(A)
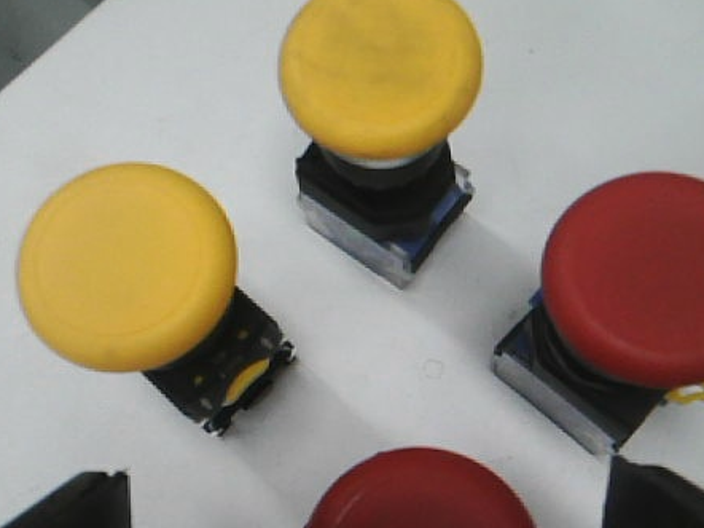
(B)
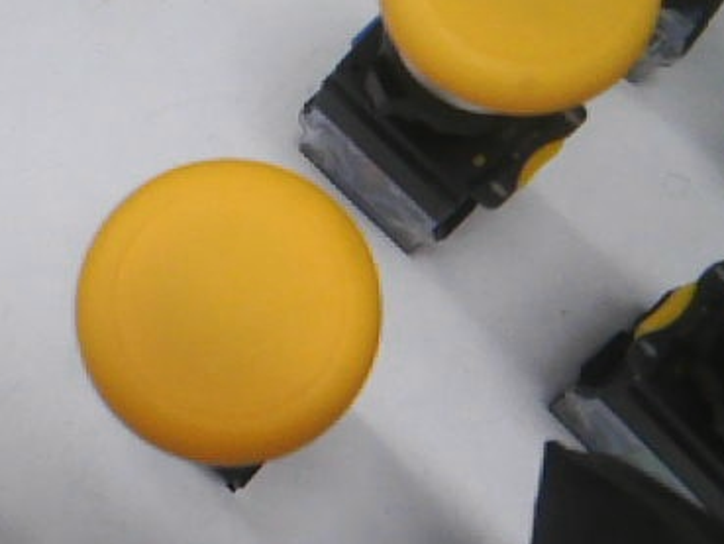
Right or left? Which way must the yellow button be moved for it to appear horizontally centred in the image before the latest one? right
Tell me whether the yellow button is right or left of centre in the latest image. left
